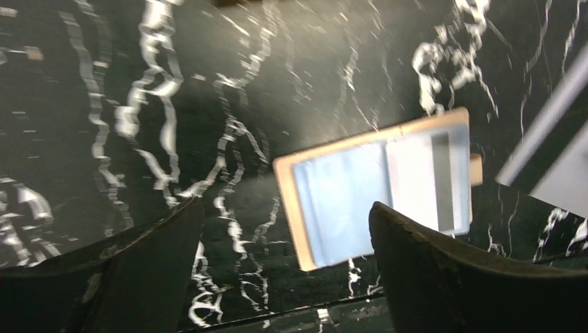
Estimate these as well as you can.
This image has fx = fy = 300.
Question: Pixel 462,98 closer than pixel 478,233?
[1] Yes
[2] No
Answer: [1]

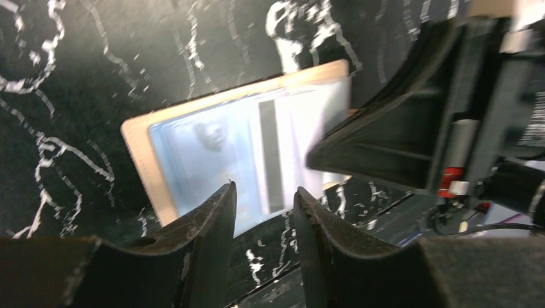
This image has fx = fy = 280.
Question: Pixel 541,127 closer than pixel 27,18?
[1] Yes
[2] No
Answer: [2]

